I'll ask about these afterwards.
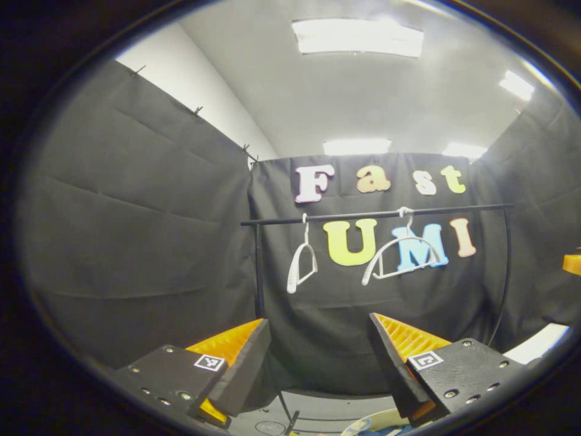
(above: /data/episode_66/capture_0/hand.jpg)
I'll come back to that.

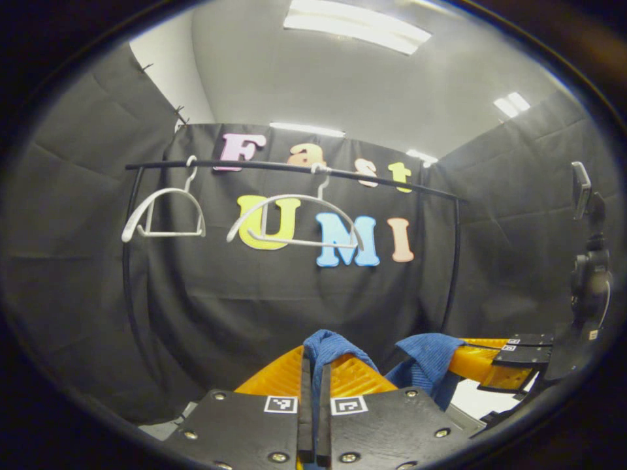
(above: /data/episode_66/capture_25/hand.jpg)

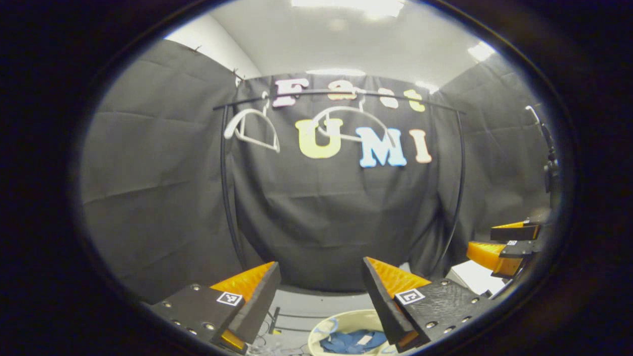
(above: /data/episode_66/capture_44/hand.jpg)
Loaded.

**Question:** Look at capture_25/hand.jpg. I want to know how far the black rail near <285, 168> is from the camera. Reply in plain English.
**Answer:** The depth is 42 centimetres.

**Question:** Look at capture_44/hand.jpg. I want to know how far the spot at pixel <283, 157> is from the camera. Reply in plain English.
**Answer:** That's 97 centimetres.

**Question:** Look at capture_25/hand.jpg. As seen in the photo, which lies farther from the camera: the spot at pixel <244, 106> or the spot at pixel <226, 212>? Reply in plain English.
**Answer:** The spot at pixel <244, 106> is the more distant one.

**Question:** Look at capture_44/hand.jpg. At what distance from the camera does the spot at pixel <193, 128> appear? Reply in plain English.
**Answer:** 75 centimetres from the camera.

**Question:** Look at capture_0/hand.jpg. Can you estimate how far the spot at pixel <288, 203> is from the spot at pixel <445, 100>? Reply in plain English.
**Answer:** 245 centimetres or so.

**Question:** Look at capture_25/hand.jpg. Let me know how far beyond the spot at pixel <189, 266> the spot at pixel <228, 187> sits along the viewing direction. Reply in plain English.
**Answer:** By about 21 centimetres.

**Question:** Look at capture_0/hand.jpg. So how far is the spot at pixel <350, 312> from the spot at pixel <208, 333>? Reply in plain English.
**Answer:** I'd say 78 centimetres.

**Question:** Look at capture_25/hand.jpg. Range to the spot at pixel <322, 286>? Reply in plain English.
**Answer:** 95 centimetres or so.

